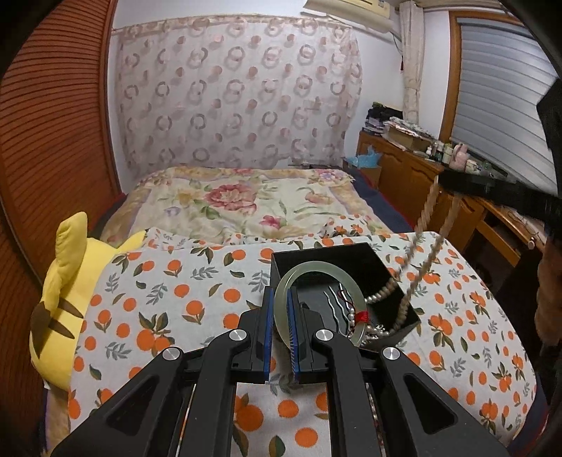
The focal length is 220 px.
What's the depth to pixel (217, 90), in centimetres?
Approximately 149 cm.

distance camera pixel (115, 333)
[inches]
That's 7 in.

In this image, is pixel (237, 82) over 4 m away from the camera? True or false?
false

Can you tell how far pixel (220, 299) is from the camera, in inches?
That's 10 in.

